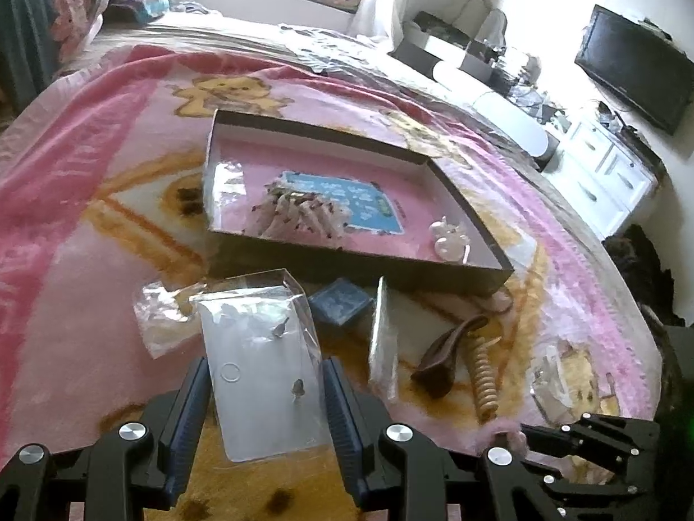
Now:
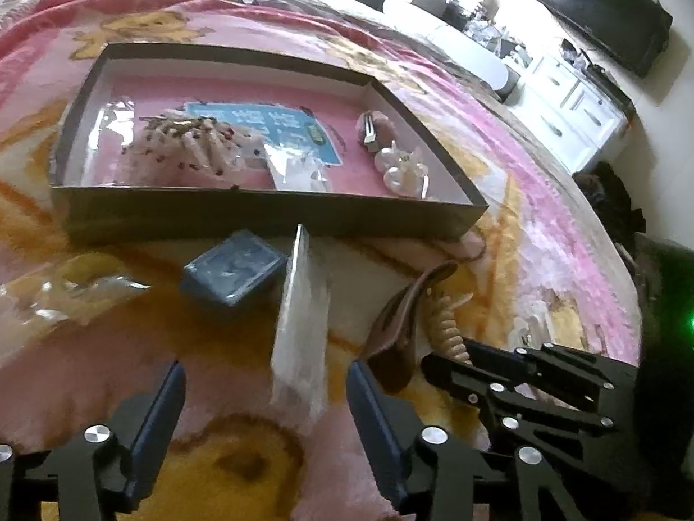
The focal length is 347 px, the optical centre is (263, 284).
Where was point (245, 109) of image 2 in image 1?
[330, 182]
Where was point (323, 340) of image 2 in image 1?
[395, 356]
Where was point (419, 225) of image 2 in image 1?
[460, 284]
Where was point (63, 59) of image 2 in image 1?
[169, 112]
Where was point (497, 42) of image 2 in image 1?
[538, 108]
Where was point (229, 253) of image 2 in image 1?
[335, 292]
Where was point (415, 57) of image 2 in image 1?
[463, 129]
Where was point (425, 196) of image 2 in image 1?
[466, 261]
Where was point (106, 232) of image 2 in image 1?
[241, 268]
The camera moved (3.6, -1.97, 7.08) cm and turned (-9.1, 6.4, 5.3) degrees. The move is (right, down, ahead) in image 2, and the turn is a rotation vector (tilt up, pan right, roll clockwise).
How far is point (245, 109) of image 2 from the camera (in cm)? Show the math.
Same point in image 1: (330, 182)
Lens distortion: too large to triangulate
Depth by eye: about 27.8 cm
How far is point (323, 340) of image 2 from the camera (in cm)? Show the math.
Same point in image 1: (395, 356)
Lens distortion: too large to triangulate
Depth by eye: about 15.1 cm
